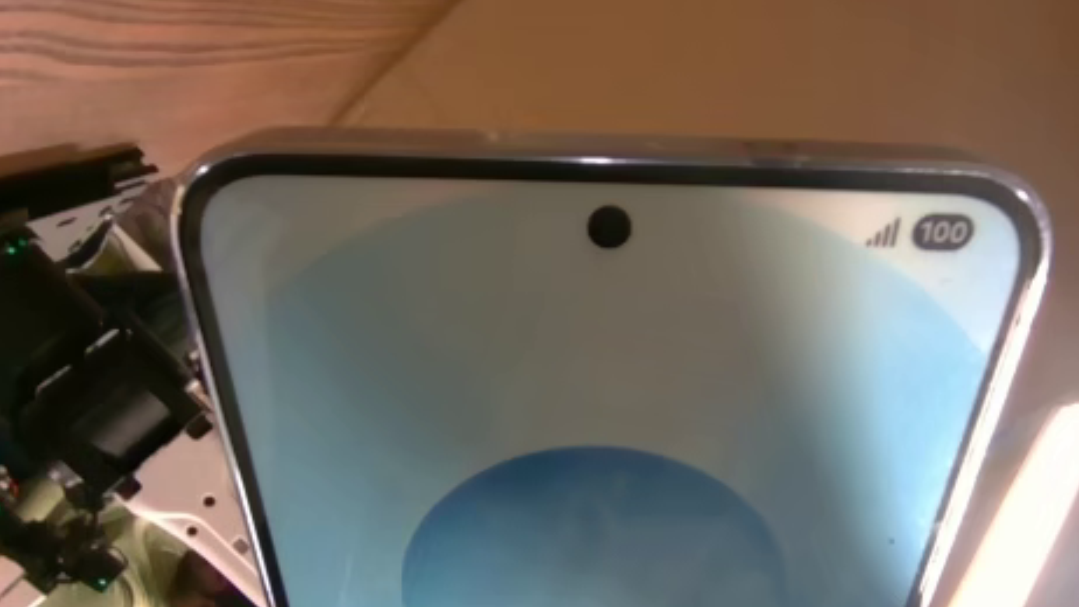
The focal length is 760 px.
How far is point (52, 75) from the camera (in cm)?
35.8
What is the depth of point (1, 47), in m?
0.31
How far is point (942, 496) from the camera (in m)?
0.08
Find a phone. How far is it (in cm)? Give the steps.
Position in the image: (613, 367)
Edge pixels: (239, 483), (970, 483)
Size in pixels = 970 - 239 = 731 px
Physical size ≈ 7.6 cm
Depth = focal length × physical size / size in pixels = 760 × 7.6 / 731 = 7.9 cm
